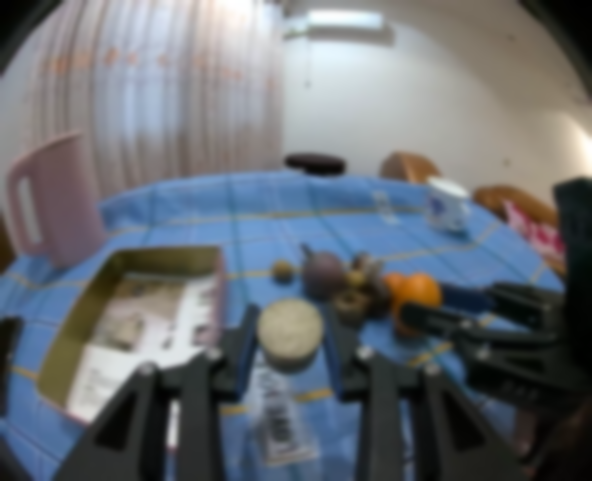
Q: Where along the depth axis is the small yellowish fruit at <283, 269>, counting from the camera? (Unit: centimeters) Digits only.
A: 25.4
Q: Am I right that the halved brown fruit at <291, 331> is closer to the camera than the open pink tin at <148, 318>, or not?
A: Yes
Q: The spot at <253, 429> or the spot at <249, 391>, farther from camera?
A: spot at <249, 391>
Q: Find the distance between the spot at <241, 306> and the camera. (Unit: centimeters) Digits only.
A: 22.4
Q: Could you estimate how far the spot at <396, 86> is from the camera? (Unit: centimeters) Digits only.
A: 176.1
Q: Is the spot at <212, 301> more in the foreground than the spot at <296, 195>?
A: Yes
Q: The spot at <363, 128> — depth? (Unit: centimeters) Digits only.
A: 213.6
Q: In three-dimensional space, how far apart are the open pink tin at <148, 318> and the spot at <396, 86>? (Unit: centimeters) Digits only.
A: 277.4
